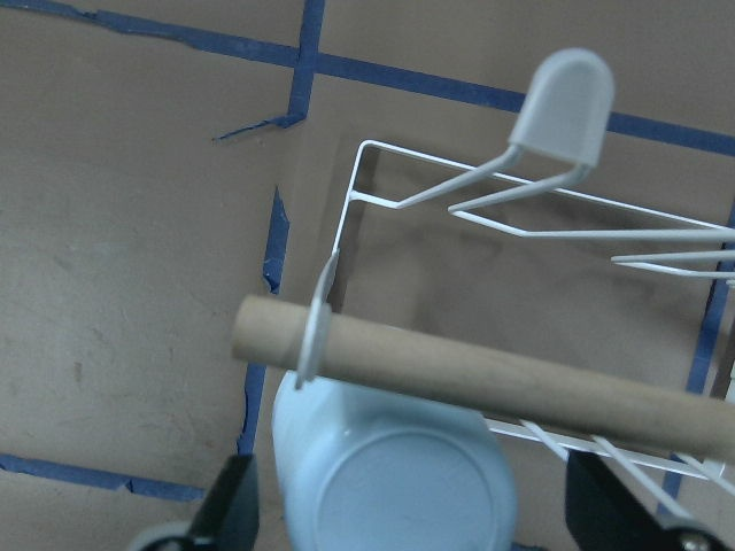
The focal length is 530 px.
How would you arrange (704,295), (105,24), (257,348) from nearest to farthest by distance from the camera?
(257,348), (105,24), (704,295)

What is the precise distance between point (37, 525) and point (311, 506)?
256 millimetres

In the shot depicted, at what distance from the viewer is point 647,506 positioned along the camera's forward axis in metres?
0.30

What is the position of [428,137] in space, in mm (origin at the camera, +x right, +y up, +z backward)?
(28, 69, -273)

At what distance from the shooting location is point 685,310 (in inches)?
11.25

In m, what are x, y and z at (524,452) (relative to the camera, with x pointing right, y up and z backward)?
(0.083, -0.100, -0.292)

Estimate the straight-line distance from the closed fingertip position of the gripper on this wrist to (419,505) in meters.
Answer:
0.03

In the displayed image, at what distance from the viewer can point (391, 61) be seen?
0.27 metres

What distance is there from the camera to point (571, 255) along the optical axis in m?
0.28

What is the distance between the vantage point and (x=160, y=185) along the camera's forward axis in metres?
0.27

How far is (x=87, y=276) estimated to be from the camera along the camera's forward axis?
0.28 metres

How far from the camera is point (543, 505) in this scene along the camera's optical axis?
296 millimetres

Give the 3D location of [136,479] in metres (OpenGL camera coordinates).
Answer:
(-0.131, -0.114, -0.291)

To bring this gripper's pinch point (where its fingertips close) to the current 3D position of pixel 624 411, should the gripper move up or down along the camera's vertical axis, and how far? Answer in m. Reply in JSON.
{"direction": "up", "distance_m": 0.032}

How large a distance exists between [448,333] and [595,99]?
18.0cm

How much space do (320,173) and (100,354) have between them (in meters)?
0.15

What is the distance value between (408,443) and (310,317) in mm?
43

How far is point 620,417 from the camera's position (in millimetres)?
108

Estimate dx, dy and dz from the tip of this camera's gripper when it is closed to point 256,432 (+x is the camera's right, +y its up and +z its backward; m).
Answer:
(-0.075, -0.027, -0.130)

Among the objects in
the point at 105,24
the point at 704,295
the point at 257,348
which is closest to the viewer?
the point at 257,348

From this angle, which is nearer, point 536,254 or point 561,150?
point 561,150

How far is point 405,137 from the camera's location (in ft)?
0.89

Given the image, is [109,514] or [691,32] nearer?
[691,32]

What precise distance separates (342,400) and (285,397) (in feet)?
0.17

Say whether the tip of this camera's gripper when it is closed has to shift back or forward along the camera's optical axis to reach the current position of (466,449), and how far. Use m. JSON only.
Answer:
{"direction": "back", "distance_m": 0.032}

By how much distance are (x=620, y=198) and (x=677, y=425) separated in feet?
0.64

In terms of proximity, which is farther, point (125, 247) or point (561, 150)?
point (125, 247)
